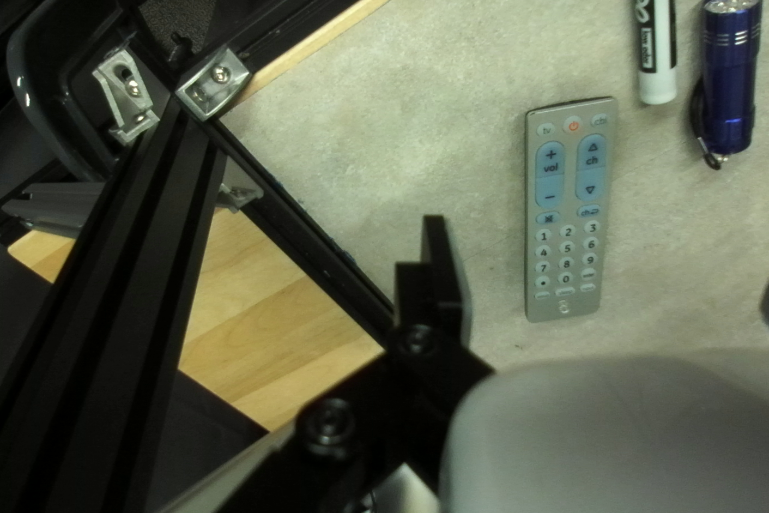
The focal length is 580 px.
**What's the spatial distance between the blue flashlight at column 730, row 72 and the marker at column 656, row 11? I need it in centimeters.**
5.5cm

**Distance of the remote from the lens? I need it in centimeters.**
33.5cm

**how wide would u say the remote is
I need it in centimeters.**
4.8cm

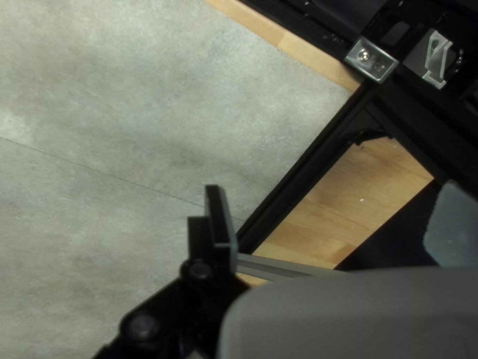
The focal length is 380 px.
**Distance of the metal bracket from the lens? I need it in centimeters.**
29.4cm

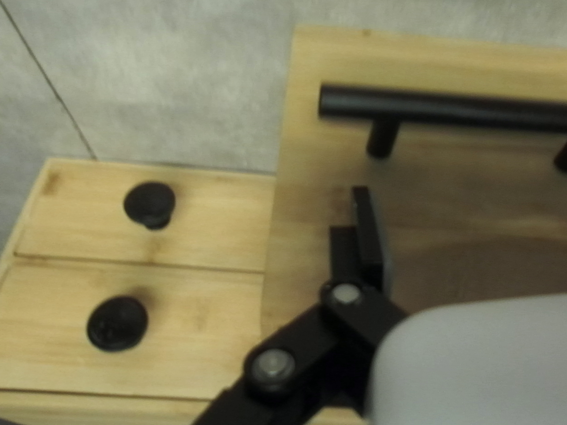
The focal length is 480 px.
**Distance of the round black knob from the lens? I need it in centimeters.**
25.6cm

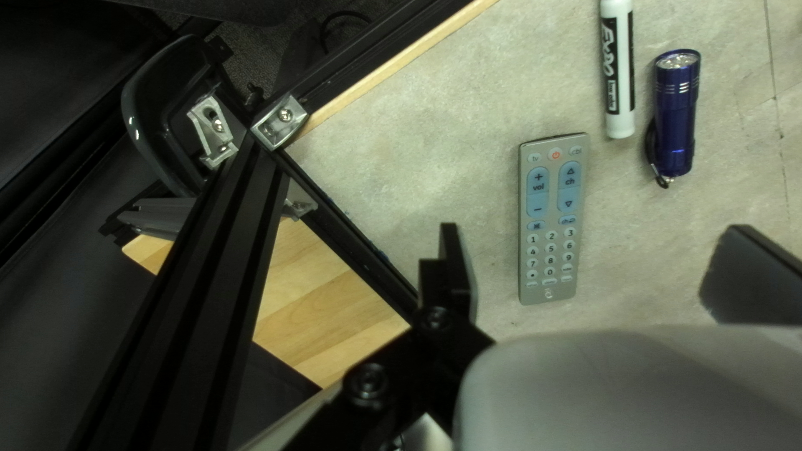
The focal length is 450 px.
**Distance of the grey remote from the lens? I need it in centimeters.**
33.7cm

